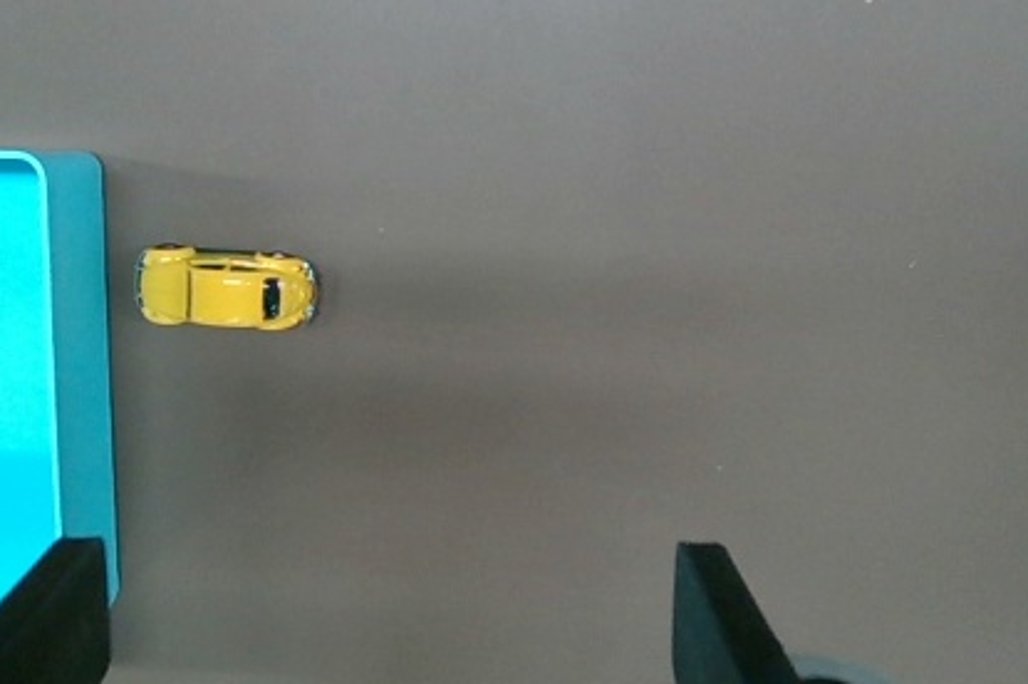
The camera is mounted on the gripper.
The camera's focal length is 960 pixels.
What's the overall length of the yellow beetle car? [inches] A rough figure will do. I'd say 4 in.
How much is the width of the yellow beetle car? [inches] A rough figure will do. About 2 in.
